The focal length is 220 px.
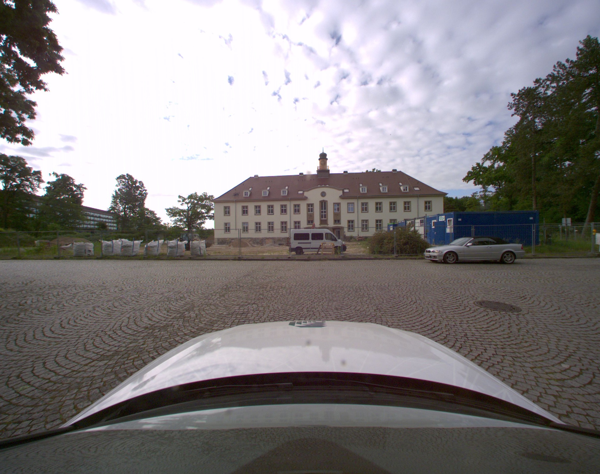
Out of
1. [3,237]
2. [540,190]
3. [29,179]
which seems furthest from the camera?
[29,179]

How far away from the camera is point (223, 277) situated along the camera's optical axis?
8401mm

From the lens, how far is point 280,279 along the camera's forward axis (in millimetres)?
7659

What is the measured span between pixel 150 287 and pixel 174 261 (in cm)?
878

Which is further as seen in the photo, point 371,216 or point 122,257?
point 371,216

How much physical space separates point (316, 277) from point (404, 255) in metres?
9.47

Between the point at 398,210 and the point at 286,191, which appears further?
the point at 286,191

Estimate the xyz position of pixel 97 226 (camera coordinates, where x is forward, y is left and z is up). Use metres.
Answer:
(75.12, 69.28, 2.90)

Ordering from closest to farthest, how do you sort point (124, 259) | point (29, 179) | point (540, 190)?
point (124, 259) → point (540, 190) → point (29, 179)

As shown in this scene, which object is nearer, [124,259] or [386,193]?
[124,259]

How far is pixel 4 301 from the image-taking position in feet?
19.1

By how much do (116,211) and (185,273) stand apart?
281 ft

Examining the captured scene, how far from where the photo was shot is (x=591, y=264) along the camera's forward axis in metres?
9.96

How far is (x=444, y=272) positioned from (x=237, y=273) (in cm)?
812

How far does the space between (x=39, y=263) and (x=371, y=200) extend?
46.9 metres

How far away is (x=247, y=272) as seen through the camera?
9261 mm

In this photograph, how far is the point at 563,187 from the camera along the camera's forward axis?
25.1 m

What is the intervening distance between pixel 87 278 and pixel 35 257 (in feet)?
52.2

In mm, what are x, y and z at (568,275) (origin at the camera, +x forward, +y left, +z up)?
(7728, -9084, -1343)

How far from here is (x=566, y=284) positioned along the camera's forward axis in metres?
6.48

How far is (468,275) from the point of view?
8.09m

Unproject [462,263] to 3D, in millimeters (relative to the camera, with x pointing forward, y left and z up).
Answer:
(11341, -7986, -1375)

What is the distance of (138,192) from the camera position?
76.5m
